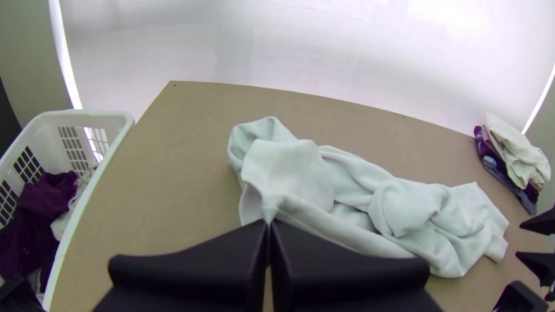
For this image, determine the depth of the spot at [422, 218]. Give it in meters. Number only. 0.232
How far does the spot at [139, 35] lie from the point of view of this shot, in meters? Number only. 0.440
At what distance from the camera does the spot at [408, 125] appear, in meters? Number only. 0.518
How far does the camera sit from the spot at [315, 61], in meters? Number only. 0.515
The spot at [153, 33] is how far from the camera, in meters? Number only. 0.443
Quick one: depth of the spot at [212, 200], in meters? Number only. 0.293
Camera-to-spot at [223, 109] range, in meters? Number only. 0.443
